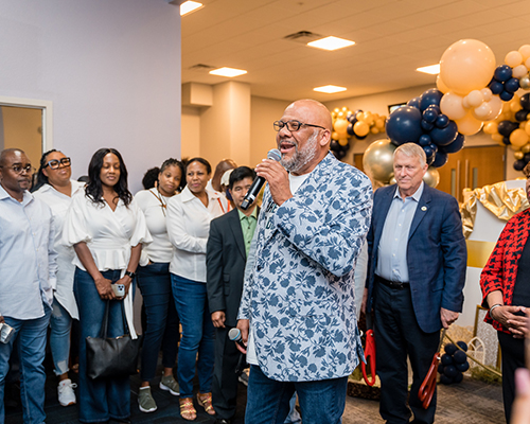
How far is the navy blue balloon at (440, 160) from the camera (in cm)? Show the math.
Endpoints: (442, 151), (435, 167)
Physical size ≈ 15.8 cm
Size in the image = √((442 - 435)² + (167 - 151)²) = 17 px
Focal length ≈ 480 px
Distance from the camera = focal length × physical size / size in the image = 480 × 15.8 / 17 = 446.1 cm
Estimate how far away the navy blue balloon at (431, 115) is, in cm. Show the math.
Endpoints: (430, 106), (430, 123)
Physical size ≈ 14.5 cm
Size in the image = 123 - 106 = 17 px
Distance from the camera = focal length × physical size / size in the image = 480 × 14.5 / 17 = 409.4 cm
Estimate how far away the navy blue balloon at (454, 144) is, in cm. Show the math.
Endpoints: (442, 151), (464, 136)
Physical size ≈ 24.0 cm
Size in the image = √((464 - 442)² + (151 - 136)²) = 27 px
Distance from the camera = focal length × physical size / size in the image = 480 × 24.0 / 27 = 426.7 cm
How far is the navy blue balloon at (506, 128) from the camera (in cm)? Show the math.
Endpoints: (497, 126), (518, 126)
Physical size ≈ 29.8 cm
Size in the image = 518 - 497 = 21 px
Distance from the camera = focal length × physical size / size in the image = 480 × 29.8 / 21 = 681.1 cm
